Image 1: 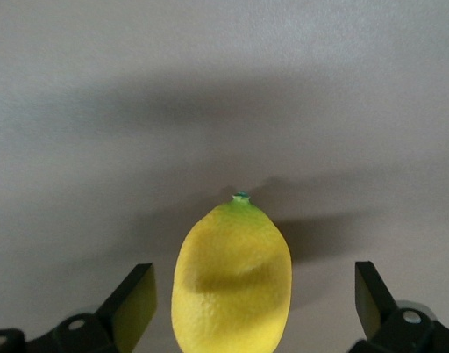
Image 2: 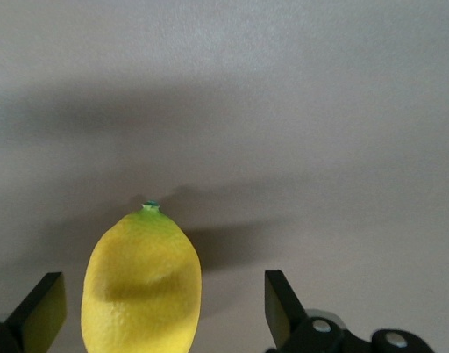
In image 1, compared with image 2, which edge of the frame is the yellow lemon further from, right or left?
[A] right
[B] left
B

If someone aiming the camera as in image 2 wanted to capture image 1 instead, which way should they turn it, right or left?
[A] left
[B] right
A

